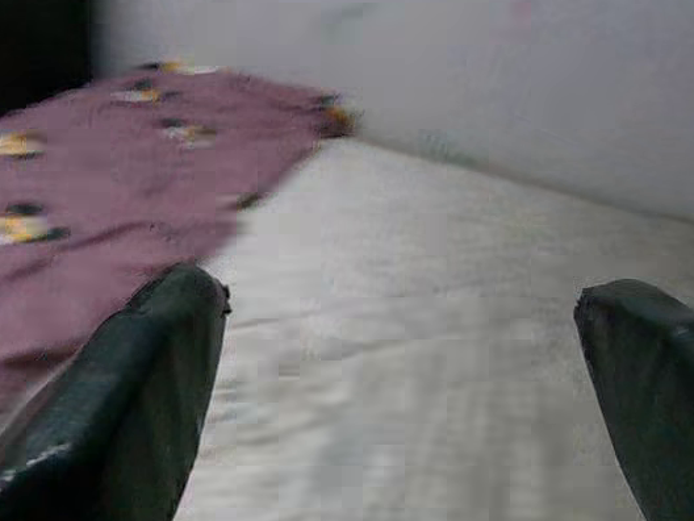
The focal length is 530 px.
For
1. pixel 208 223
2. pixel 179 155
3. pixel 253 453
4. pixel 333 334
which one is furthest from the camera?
pixel 179 155

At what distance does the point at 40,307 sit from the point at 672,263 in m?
1.072

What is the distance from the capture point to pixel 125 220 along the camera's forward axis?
2.745 ft

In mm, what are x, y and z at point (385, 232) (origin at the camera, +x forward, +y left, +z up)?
(969, -69, 50)

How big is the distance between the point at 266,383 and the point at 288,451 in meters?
0.100

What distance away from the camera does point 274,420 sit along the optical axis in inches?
22.66

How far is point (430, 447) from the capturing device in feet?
1.868

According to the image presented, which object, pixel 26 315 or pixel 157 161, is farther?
pixel 157 161

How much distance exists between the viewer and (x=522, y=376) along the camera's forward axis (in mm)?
690

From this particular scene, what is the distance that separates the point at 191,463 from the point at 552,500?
548mm

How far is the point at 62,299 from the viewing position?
0.654 meters

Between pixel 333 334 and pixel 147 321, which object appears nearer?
pixel 147 321

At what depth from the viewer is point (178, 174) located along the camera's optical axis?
39.62 inches

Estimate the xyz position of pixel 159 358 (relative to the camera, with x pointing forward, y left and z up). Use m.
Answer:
(0.068, 0.024, -0.012)

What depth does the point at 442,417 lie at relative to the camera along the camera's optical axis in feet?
1.998

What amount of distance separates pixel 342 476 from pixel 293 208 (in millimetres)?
576

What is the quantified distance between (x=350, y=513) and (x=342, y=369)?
19.3 centimetres

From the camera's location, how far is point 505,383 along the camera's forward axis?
675 mm

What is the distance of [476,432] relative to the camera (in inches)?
23.56

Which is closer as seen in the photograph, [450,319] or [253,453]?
[253,453]

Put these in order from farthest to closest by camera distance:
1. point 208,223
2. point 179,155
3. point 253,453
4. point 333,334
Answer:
point 179,155 > point 208,223 > point 333,334 > point 253,453

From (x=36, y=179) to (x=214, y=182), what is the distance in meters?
0.292

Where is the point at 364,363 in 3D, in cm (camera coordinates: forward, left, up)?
(67.0, -2.2, -13.0)
